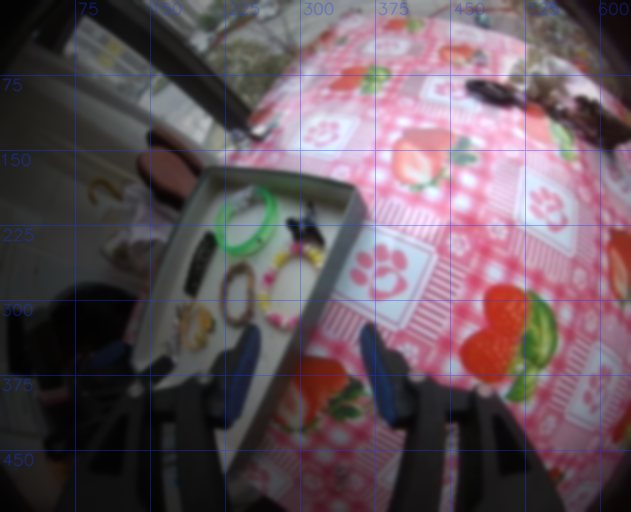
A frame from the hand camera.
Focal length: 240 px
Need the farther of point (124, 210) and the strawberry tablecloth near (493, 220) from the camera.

I'd go with point (124, 210).

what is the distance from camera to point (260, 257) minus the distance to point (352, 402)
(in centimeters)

Point (260, 257) sits 6.6 cm further back.

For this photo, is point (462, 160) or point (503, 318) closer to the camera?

Closer: point (503, 318)

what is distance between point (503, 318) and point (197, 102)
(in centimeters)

My estimate is 83.5 cm.

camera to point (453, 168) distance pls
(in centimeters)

It's 18.1 cm away.

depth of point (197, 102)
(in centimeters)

Roughly 54.9 cm.

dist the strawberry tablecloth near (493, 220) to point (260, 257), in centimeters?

About 21.9 cm, straight-line.

